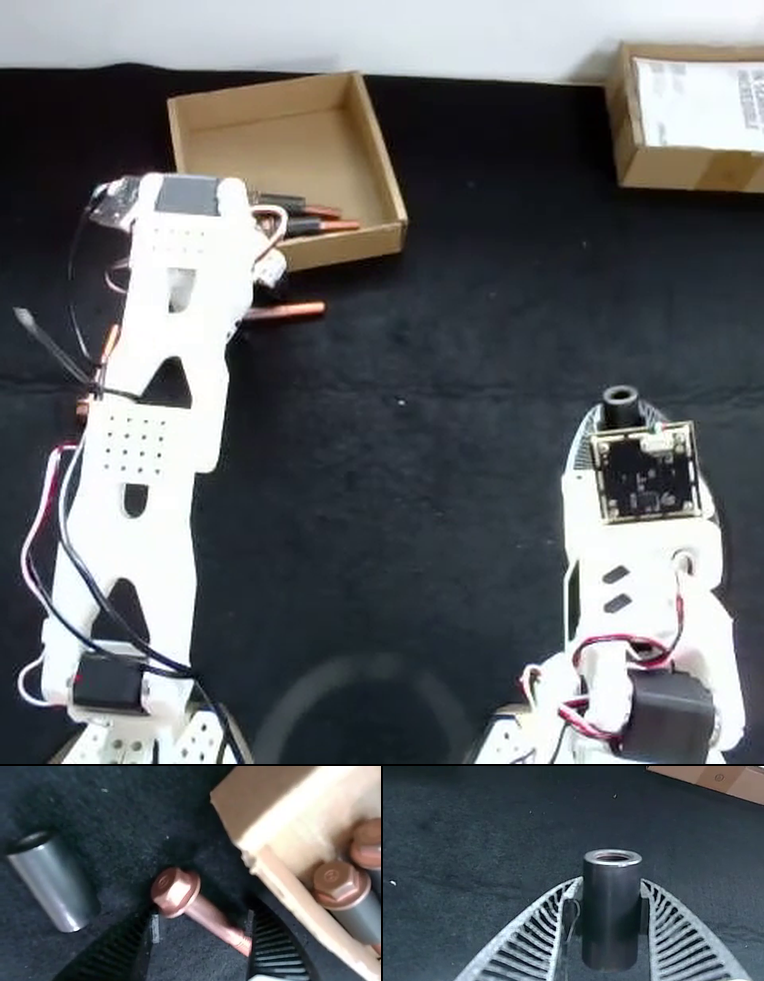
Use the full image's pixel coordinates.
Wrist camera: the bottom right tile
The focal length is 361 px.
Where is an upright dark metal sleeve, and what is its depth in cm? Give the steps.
Location: (612, 917)
Edge pixels: (610, 849), (610, 970)
Size in the image = 970 - 849 = 121 px
Real size ≈ 4.1 cm
Depth = focal length · real size / size in the image = 361 · 4.1 / 121 = 12.2 cm
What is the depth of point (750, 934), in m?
0.32
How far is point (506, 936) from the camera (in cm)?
9.9
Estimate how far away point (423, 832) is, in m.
0.28
